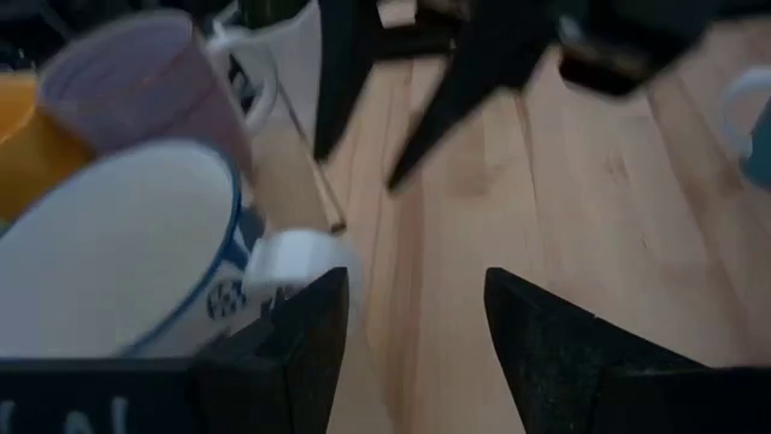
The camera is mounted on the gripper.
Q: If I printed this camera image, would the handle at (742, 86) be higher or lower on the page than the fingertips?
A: higher
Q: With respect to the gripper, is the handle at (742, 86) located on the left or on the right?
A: right
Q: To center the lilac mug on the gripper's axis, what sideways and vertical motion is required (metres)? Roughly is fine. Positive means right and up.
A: -0.13, 0.05
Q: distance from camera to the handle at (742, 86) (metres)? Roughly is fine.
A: 0.31
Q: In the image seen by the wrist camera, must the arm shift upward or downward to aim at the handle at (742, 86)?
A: up
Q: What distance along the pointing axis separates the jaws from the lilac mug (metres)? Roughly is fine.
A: 0.09
